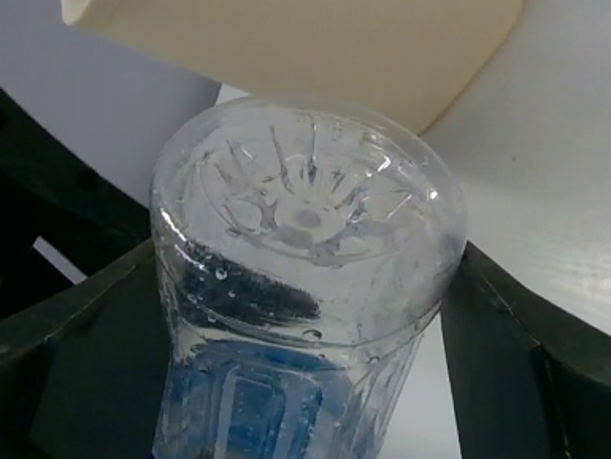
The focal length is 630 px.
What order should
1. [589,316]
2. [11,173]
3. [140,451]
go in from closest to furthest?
[140,451], [11,173], [589,316]

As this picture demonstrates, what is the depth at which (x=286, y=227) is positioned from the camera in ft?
0.433

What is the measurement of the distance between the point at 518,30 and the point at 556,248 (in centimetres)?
16.6

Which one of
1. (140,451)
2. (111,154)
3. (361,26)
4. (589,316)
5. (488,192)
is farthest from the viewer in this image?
(111,154)

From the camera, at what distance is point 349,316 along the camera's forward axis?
12.5 cm

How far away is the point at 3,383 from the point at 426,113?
42.0 centimetres

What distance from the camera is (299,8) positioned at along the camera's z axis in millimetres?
365

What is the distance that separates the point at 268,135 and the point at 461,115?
13.40 inches

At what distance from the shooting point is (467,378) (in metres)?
0.118

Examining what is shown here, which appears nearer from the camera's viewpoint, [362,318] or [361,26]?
[362,318]

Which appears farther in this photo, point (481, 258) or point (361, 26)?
point (361, 26)

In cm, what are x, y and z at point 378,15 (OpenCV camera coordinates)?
(4.6, -13.6, 38.4)

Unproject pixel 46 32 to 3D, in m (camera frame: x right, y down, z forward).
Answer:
(-0.311, -0.237, 0.740)

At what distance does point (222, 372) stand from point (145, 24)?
0.268 m

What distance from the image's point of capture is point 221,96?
0.818 m

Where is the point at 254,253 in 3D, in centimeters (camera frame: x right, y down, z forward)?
(-1.0, 0.5, 12.6)

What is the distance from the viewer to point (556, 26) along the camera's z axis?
1.322 ft

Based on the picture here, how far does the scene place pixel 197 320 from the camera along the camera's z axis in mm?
133

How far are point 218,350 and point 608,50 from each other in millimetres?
337

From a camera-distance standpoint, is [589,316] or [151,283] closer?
[151,283]

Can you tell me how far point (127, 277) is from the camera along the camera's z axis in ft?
0.382

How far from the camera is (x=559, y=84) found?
1.280ft

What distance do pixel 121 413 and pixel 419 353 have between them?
0.341 m
